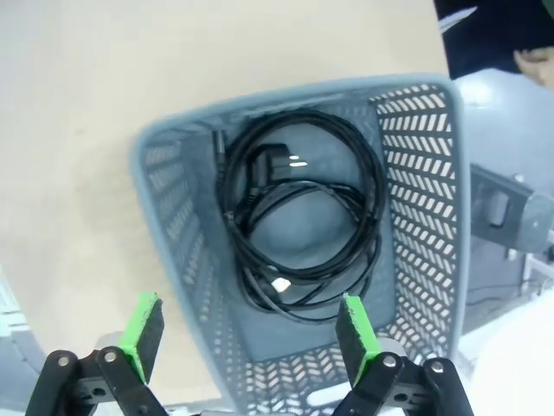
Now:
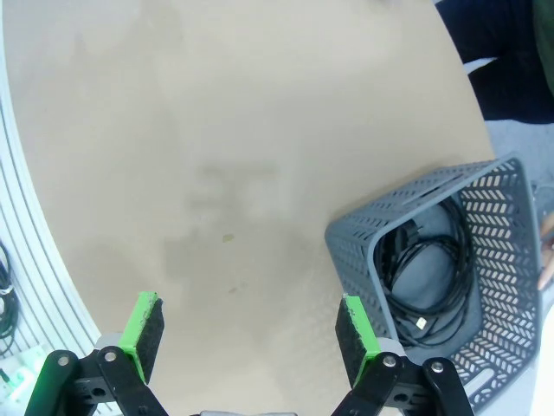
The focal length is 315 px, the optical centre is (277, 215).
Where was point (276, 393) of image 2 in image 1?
[117, 317]
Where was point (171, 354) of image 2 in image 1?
[25, 247]
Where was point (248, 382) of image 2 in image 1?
[89, 295]
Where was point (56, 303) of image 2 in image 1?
out of view
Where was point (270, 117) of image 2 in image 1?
[144, 10]
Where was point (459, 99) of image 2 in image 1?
[410, 25]
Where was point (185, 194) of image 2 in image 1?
[51, 85]
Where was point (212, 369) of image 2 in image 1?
[57, 271]
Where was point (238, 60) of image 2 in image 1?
out of view
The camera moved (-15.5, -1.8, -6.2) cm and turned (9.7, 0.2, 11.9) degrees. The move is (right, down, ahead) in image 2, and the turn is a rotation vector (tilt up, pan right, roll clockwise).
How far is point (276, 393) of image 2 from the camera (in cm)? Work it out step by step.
Match in image 1: (117, 317)
Lens distortion: too large to triangulate
Depth ≈ 36.0 cm
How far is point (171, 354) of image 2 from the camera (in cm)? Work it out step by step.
Match in image 1: (25, 247)
Lens distortion: too large to triangulate
Depth ≈ 33.0 cm
